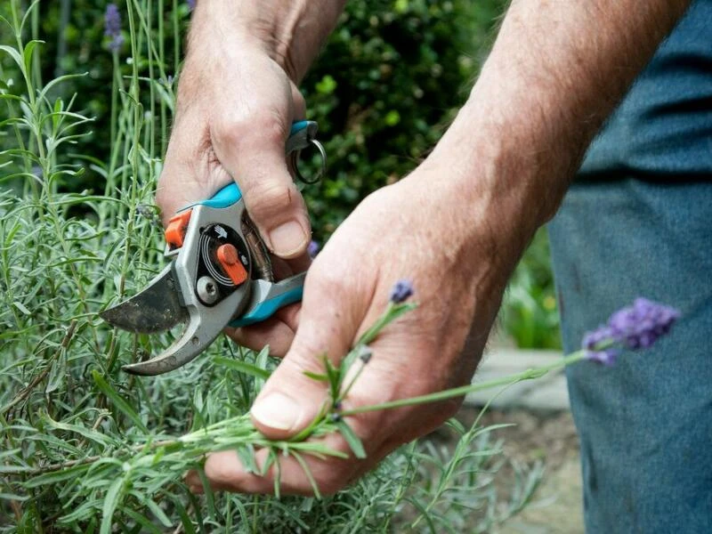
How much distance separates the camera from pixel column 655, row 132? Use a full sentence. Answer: The camera's distance to pixel column 655, row 132 comes out to 1097 mm.
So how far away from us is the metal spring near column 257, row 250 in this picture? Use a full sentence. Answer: The metal spring near column 257, row 250 is at a depth of 926 mm.
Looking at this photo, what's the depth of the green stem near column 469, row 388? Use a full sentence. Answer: Measured from the camera, the green stem near column 469, row 388 is 689 mm away.
